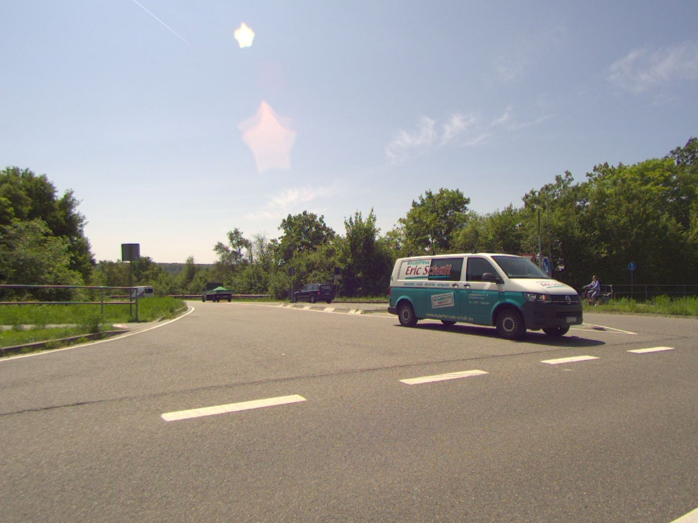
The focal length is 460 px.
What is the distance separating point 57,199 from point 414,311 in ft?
126

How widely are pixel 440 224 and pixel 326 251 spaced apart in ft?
37.0

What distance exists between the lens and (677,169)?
1660 inches

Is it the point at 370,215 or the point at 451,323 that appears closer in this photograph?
the point at 451,323

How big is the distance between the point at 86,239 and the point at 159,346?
3961 centimetres

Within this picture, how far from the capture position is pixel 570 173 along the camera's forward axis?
42.0 m

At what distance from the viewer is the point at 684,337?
35.2 feet

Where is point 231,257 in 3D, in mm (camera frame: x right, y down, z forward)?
(-17143, -585, 66962)

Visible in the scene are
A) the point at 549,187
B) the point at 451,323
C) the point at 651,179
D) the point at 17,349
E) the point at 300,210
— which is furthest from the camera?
the point at 300,210

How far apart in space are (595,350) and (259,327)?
24.7 ft

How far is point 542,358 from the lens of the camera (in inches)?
305

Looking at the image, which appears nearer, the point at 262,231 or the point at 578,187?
the point at 578,187

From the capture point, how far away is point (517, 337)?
9954 millimetres

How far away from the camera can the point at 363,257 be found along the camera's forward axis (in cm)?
4039

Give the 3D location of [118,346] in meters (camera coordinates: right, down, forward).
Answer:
(-4.28, 1.52, 8.43)

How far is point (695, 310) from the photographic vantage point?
17897mm

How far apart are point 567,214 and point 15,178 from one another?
1590 inches

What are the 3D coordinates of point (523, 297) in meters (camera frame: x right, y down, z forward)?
(3.69, 0.74, 10.04)

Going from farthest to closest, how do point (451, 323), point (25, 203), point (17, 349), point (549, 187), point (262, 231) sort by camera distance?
point (262, 231)
point (549, 187)
point (25, 203)
point (451, 323)
point (17, 349)

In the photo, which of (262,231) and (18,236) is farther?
(262,231)

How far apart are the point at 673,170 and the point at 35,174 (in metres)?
55.3

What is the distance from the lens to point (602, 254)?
35323 millimetres

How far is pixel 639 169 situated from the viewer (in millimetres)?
39787
